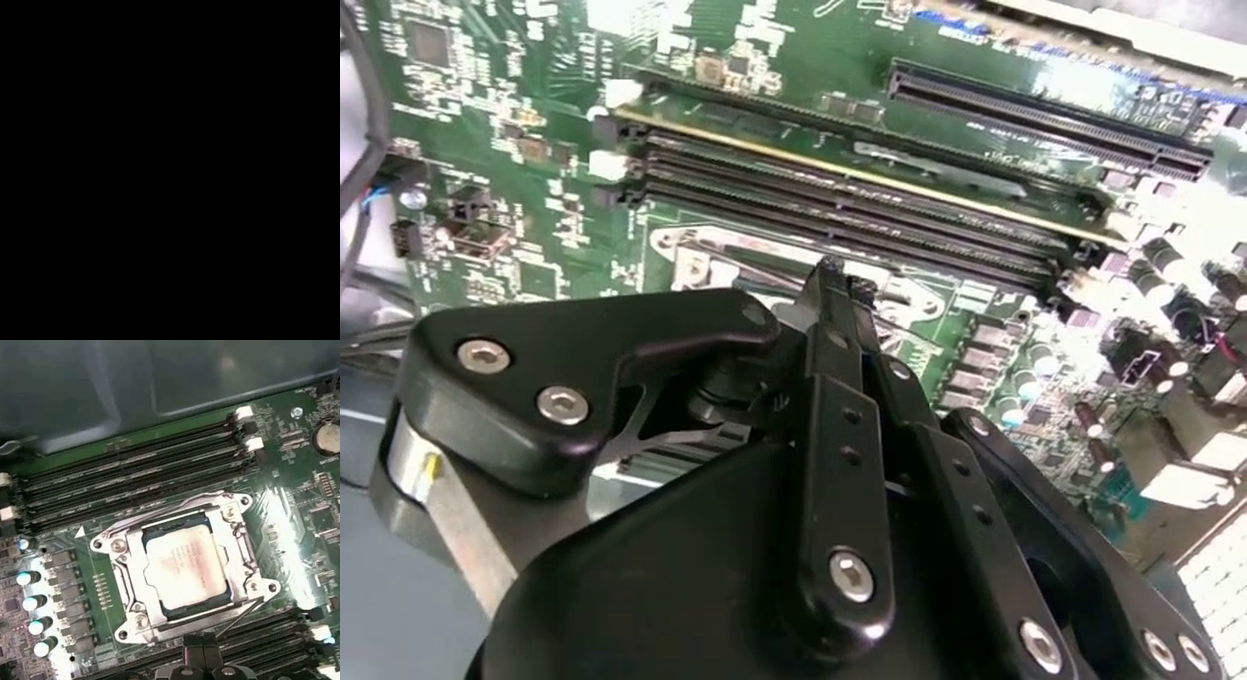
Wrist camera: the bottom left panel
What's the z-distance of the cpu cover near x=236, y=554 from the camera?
7.7in.
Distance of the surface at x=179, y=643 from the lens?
7.5in.
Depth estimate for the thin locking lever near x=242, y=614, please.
7.6in.
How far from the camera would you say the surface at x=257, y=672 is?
7.3in.
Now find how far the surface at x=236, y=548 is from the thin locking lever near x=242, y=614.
1.6in.
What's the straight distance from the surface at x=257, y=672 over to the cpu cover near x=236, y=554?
2.7in.
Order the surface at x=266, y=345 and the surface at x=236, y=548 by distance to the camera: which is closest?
The surface at x=266, y=345.
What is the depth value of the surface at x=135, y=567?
7.6in.
